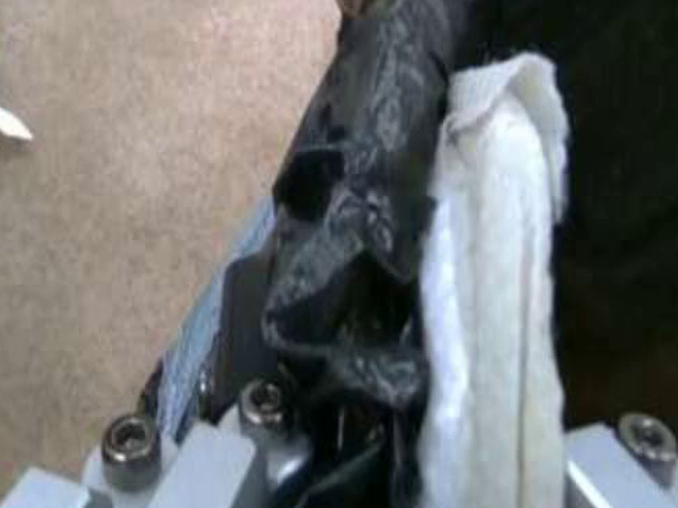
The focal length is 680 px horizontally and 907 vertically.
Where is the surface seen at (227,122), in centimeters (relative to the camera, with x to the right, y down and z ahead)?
(-11.3, -10.0, 67.6)

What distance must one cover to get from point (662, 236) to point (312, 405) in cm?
15.1

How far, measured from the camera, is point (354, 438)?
9.2cm

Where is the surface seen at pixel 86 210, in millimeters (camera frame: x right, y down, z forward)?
(-216, -28, 563)

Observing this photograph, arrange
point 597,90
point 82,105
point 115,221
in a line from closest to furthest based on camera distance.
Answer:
point 597,90
point 115,221
point 82,105

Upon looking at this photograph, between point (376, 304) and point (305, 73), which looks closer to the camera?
point (376, 304)

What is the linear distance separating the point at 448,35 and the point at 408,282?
0.103 ft

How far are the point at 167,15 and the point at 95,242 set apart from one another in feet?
0.895

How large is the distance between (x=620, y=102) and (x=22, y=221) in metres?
0.486

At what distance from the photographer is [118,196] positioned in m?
0.581

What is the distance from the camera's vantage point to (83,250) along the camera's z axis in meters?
0.541

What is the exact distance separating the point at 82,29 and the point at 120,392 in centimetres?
34.3

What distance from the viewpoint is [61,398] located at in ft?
1.536

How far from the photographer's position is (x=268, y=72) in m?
0.739

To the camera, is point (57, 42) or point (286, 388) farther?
point (57, 42)

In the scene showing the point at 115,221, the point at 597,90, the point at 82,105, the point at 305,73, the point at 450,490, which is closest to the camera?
the point at 450,490

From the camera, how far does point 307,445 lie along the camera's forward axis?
0.093m

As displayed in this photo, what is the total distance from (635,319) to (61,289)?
0.428m

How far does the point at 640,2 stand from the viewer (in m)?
0.169

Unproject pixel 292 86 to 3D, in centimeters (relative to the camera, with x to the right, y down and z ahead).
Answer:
(-5.2, -13.7, 73.9)

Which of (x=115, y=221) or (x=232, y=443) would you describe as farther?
(x=115, y=221)

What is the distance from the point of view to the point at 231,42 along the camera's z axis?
750mm

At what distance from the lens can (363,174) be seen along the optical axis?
0.313ft
